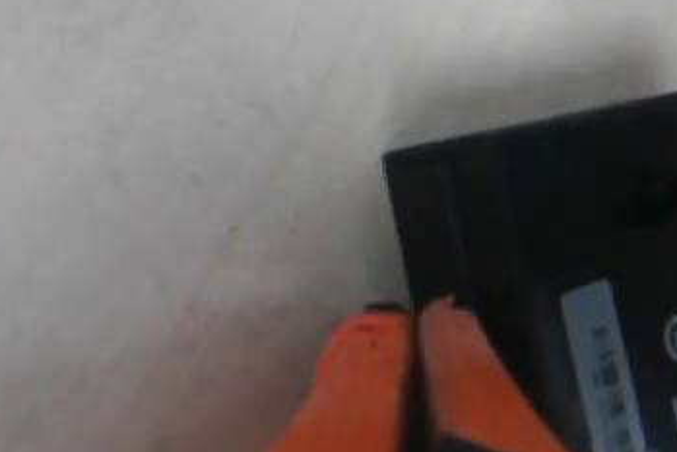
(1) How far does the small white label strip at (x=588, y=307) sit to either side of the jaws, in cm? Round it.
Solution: 2 to the right
